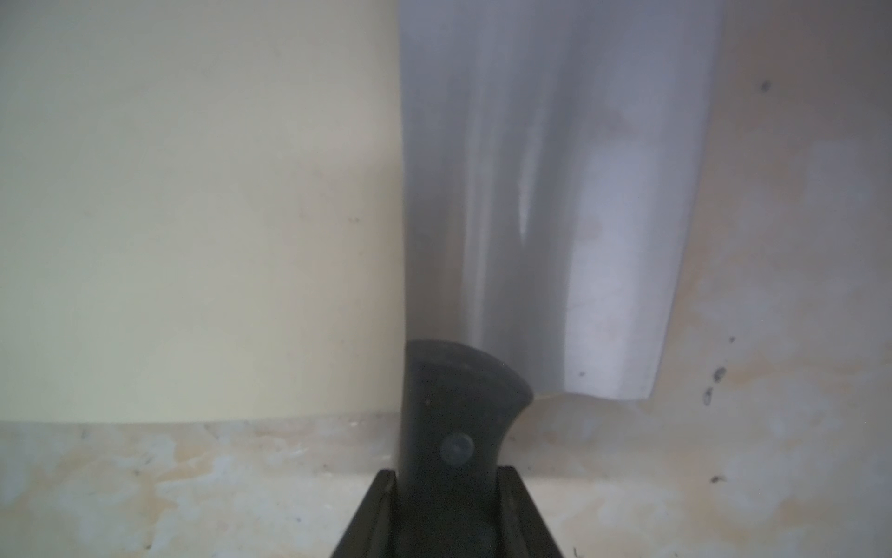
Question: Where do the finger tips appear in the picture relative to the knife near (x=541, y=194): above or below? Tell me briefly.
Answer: In the picture, the finger tips are below the knife near (x=541, y=194).

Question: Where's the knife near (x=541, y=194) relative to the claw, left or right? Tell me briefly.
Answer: From what I can see, right.

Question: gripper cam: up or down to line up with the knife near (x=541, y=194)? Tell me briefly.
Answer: The gripper should go up.

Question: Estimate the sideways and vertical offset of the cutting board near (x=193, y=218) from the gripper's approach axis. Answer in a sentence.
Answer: It's 60mm to the left and 68mm up in the gripper's frame.

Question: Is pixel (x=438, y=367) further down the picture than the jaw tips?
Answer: Nope.

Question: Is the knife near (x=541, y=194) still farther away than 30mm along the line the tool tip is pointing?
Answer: nope

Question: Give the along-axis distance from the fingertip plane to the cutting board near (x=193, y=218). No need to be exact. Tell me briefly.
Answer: The cutting board near (x=193, y=218) is 11mm ahead.

